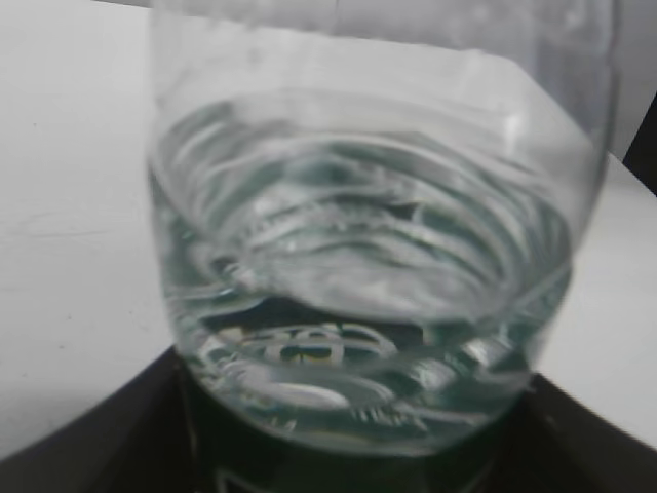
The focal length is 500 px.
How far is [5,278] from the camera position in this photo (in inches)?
6.55

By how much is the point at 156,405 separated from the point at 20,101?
25.9 centimetres

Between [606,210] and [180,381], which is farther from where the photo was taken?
[606,210]

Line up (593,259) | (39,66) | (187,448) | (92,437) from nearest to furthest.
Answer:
(92,437) → (187,448) → (593,259) → (39,66)

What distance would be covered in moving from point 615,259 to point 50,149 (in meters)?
0.262

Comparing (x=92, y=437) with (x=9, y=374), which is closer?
(x=92, y=437)

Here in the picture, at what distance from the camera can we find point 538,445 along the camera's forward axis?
7.9cm

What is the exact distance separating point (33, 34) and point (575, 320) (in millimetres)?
398

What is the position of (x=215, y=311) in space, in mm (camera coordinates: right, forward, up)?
(-37, 166, -27)

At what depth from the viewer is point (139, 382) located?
91 mm

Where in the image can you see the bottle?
(380, 267)

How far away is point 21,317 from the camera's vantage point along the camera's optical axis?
0.154 meters

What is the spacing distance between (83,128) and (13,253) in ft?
0.342

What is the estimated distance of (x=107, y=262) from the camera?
0.179 metres

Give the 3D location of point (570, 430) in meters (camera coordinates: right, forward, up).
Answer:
(0.037, 0.077, -0.030)

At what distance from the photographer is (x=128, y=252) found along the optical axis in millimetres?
186

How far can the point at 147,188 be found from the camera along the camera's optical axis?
224 millimetres

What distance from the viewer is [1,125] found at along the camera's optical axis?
0.252 metres
